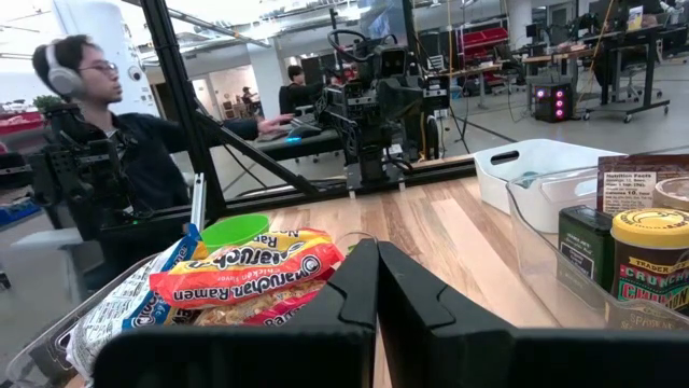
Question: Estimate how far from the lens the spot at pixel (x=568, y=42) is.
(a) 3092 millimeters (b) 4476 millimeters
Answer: b

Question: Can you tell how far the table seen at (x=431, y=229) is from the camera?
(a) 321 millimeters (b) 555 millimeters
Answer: b

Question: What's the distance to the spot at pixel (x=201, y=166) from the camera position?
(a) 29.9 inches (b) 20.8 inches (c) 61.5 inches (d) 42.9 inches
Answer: a

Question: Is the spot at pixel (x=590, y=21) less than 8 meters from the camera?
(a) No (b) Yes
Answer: b

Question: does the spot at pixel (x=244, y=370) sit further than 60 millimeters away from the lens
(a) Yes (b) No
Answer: b

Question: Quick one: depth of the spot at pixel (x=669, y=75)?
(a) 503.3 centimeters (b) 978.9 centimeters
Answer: a

